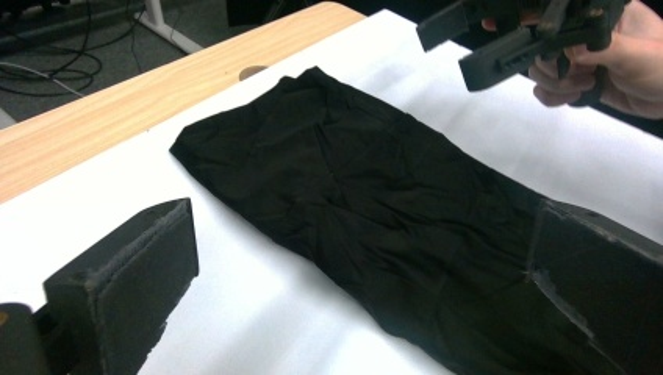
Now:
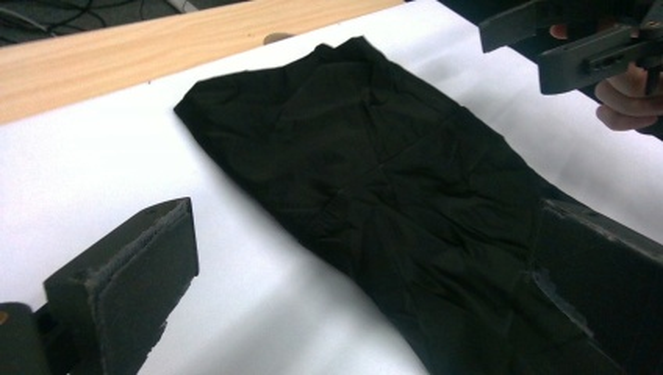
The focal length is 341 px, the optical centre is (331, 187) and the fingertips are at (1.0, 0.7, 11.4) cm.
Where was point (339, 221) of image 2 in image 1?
[299, 221]
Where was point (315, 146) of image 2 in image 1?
[280, 165]
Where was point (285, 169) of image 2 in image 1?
[258, 187]
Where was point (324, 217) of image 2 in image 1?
[288, 220]
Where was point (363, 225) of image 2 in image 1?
[317, 223]
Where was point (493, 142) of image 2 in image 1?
[434, 140]
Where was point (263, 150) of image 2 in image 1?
[241, 174]
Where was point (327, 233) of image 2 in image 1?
[291, 232]
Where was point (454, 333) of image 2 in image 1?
[393, 294]
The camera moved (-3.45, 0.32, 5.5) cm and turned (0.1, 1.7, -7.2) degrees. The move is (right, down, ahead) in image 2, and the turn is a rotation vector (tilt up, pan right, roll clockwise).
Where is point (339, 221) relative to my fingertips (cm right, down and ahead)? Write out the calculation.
Same point in image 1: (299, 221)
Lens distortion: small
With the camera's turn undone = (299, 221) rotated by (-0.1, -1.7, 7.2) degrees = (285, 217)
Shift in x = 285 - 339 = -54 px
Pixels from centre = 285 - 331 = -46 px
Depth = (focal length * move right - pixels from centre * move ahead) / shift = (341 * (-3.45) - (-46) * 5.5) / (-54) = (-1176.45 - (-253)) / (-54) = -923.45 / (-54) = 17.1 cm
Right of the camera = (x - centre x) * depth / focal length = (339 - 331) * 17.1 / 341 = 0.4 cm
Down from the camera = (y - centre y) * depth / focal length = (221 - 187) * 17.1 / 341 = 1.7 cm
Offset = (right, down, depth) - fingertips = (0.4, 1.7, 17.1) - (1.0, 0.7, 11.4) = (-0.6, 1.0, 5.7) cm
Between the fingers? no
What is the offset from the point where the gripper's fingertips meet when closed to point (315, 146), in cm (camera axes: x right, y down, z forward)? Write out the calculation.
Same point in image 1: (280, 165)
Lens distortion: small
With the camera's turn undone = (280, 165) rotated by (-0.1, -1.7, 7.2) degrees = (273, 159)
Shift in x = 273 - 315 = -42 px
Pixels from centre = 273 - 331 = -58 px
Depth = (focal length * move right - pixels from centre * move ahead) / shift = (341 * (-3.45) - (-58) * 5.5) / (-42) = (-1176.45 - (-319)) / (-42) = -857.45 / (-42) = 20.4 cm
Right of the camera = (x - centre x) * depth / focal length = (315 - 331) * 20.4 / 341 = -1.0 cm
Down from the camera = (y - centre y) * depth / focal length = (146 - 187) * 20.4 / 341 = -2.5 cm
Offset = (right, down, depth) - fingertips = (-1.0, -2.5, 20.4) - (1.0, 0.7, 11.4) = (-2.0, -3.2, 9.0) cm
Between the fingers? no
